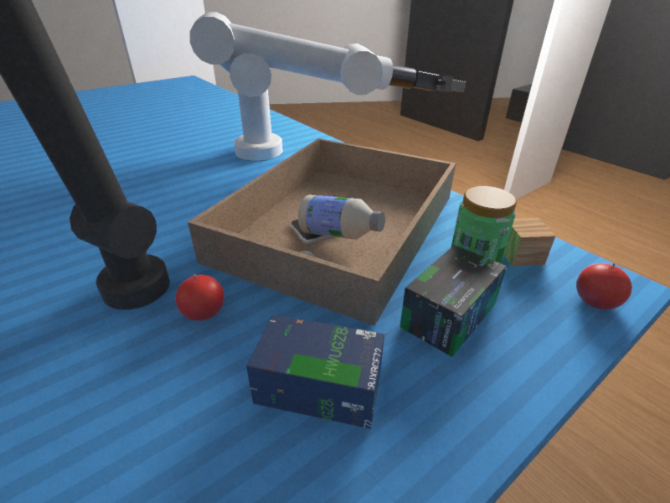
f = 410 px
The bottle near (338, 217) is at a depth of 61.8 centimetres.
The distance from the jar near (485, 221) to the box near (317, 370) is 30.8 centimetres.
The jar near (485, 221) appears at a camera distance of 54.7 centimetres.
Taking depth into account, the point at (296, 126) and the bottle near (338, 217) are 66.1 centimetres apart.
